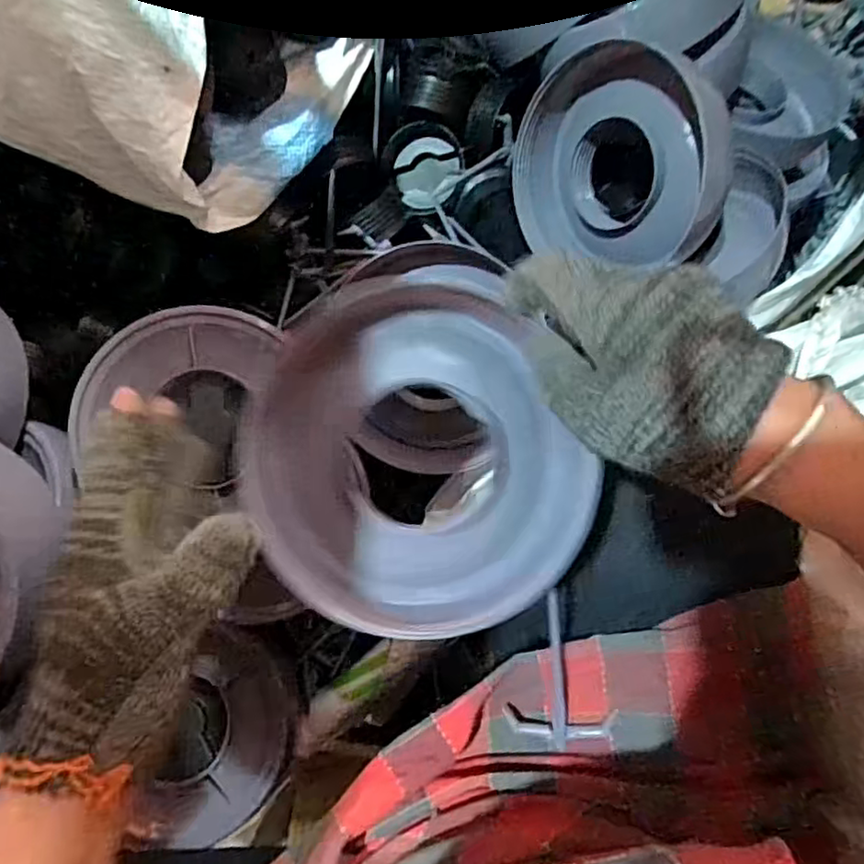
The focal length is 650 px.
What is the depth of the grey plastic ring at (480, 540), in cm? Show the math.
Edge pixels: (238, 461), (602, 464)
True span ≈ 17.7 cm
Apparent span = √((602 − 238)² + (464 − 461)²) = 364 px
Depth = focal length × true span / apparent span = 650 × 17.7 / 364 = 31.6 cm
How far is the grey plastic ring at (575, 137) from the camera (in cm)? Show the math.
Edge pixels: (621, 38), (621, 263)
True span ≈ 15.9 cm
Apparent span = 263 − 38 = 225 px
Depth = focal length × true span / apparent span = 650 × 15.9 / 225 = 45.9 cm
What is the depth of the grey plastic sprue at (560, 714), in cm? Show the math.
Edge pixels: (546, 595), (608, 739)
True span ≈ 9.2 cm
Apparent span = √((608 − 546)² + (739 − 595)²) = 157 px
Depth = focal length × true span / apparent span = 650 × 9.2 / 157 = 38.1 cm
